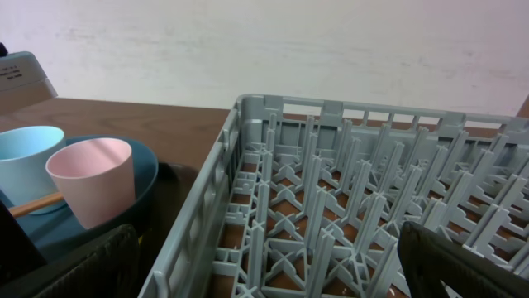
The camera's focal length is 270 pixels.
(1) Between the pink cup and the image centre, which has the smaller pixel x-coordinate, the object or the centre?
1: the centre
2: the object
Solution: 2
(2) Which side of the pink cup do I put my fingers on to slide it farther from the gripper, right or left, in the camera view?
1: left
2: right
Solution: 2
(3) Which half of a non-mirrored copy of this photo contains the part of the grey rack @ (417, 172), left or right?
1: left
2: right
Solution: 2
